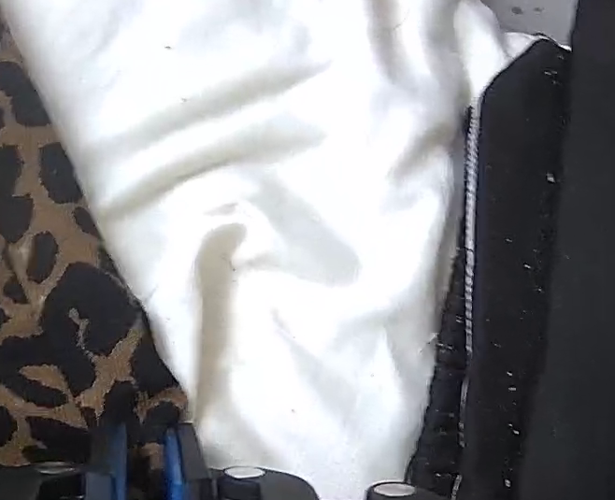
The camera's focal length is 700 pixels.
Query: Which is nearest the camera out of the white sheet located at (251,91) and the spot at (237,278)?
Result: The spot at (237,278), it seems.
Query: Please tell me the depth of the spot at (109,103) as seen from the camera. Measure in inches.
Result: Close to 8.4 in.
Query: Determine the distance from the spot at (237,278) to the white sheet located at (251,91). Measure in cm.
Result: About 6.9 cm, straight-line.
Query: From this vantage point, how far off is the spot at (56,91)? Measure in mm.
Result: The spot at (56,91) sits about 211 mm away.
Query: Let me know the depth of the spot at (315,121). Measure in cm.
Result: I'd say 22.3 cm.
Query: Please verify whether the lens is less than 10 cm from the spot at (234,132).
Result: no
